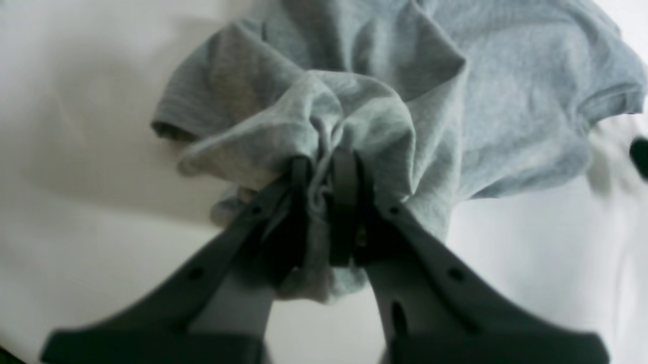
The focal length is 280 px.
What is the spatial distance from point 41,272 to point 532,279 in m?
0.369

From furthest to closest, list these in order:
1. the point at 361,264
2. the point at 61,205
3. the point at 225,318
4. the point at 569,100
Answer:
the point at 569,100 > the point at 61,205 > the point at 361,264 > the point at 225,318

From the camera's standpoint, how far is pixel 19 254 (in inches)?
7.00

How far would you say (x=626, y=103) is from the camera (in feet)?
0.794

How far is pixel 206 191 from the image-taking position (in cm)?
20.5

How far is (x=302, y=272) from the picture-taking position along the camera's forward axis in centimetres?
10.6

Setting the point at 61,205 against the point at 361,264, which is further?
the point at 61,205

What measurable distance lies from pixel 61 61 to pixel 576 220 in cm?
45.4

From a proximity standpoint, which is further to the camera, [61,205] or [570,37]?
[570,37]

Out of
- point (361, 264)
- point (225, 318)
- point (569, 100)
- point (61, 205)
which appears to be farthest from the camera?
point (569, 100)

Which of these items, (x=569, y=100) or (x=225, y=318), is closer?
(x=225, y=318)

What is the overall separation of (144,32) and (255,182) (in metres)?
0.196

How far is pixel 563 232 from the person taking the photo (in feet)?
0.808

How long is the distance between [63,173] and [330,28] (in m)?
0.218

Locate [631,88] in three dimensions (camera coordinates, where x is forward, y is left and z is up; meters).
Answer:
(0.239, -0.268, 0.087)

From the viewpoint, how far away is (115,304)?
181 mm

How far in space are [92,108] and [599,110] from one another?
16.52 inches

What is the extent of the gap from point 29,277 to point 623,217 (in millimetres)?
487

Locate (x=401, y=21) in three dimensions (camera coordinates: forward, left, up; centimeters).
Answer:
(21.5, -5.7, 12.9)

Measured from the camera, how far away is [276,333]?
195 mm

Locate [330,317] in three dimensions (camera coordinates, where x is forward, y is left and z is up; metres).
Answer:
(0.204, -0.001, -0.098)

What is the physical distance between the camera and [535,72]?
0.228 m

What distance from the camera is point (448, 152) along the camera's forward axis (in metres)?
0.171
